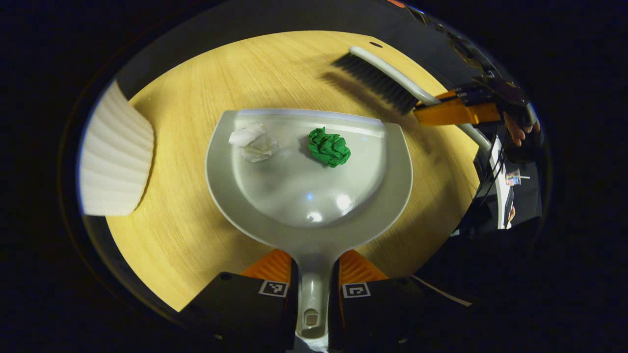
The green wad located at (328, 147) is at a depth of 15 cm.
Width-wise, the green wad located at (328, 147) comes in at 5 cm.
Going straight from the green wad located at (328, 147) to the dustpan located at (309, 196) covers 6 cm.
